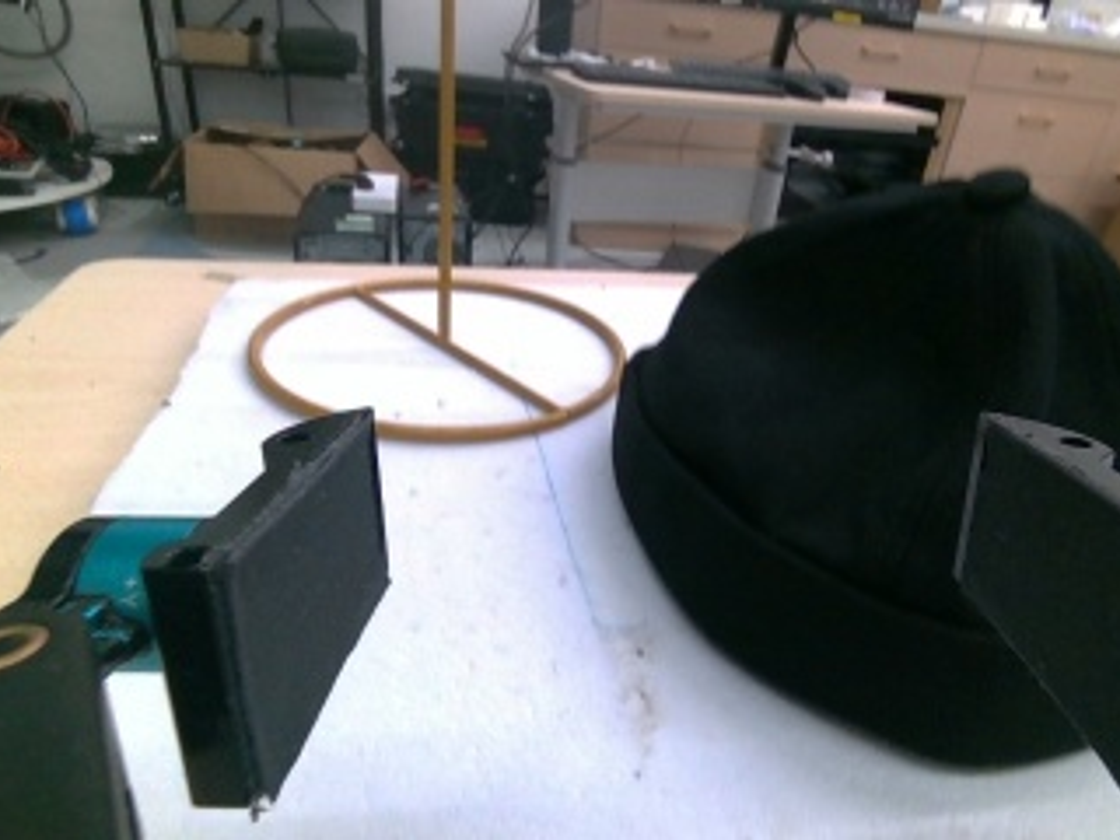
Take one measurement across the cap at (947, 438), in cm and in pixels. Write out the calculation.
Actual size ≈ 13.5 cm
Edges: (755, 672), (1100, 254)
Size in the image = √((1100 − 755)² + (672 − 254)²) = 542 px
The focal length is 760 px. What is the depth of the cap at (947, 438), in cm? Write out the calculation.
Distance = focal length × actual size / size in the image = 760 × 13.5 / 542 = 18.9 cm
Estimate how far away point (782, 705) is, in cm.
18.4
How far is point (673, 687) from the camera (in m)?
0.185
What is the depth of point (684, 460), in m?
0.211
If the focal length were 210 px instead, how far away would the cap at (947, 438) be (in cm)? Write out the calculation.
Distance = focal length × actual size / size in the image = 210 × 13.5 / 542 = 5.2 cm
